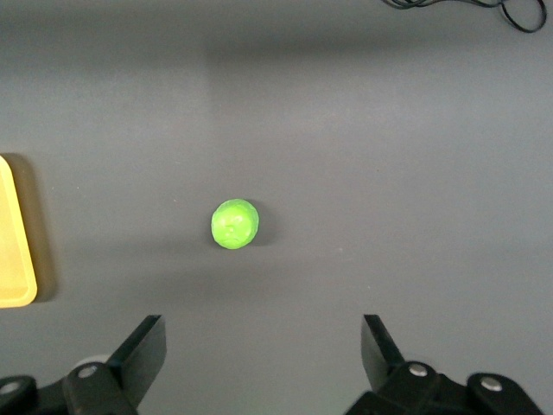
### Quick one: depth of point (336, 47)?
51.7 centimeters

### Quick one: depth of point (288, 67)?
52.3 centimeters

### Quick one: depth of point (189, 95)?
53.1 centimeters

